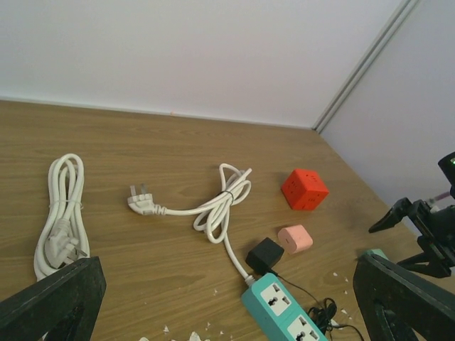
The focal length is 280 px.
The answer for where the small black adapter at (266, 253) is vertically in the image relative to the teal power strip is up.
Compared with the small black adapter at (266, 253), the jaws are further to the left in the image.
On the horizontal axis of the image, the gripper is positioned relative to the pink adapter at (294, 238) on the left.
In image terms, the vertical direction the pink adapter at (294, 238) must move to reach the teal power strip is down.
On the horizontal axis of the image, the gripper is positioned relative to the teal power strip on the left.
